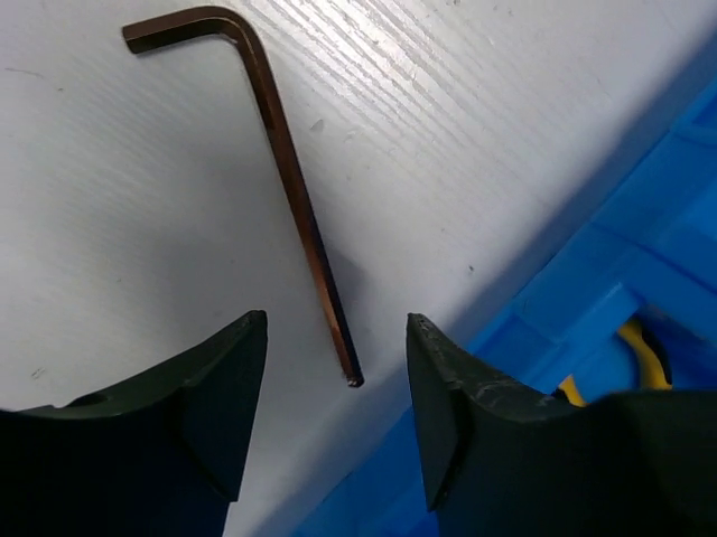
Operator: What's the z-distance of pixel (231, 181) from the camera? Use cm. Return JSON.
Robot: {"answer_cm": 16.1}
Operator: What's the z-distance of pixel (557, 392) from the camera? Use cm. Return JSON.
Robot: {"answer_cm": 21.2}
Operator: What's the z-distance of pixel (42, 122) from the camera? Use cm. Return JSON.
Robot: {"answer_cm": 14.3}
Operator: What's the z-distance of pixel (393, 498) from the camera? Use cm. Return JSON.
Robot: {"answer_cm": 17.5}
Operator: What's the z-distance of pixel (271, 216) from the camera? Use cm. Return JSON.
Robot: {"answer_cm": 16.9}
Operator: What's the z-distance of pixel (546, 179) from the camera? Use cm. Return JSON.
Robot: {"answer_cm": 18.2}
